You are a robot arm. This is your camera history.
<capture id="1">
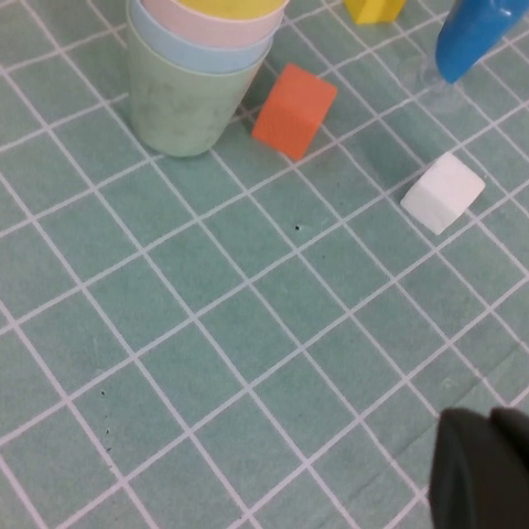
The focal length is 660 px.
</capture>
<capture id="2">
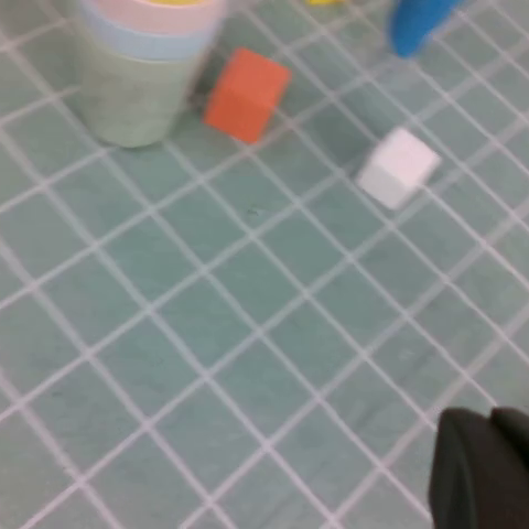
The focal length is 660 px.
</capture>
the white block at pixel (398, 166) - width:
0.045 m
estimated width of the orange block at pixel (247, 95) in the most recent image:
0.039 m
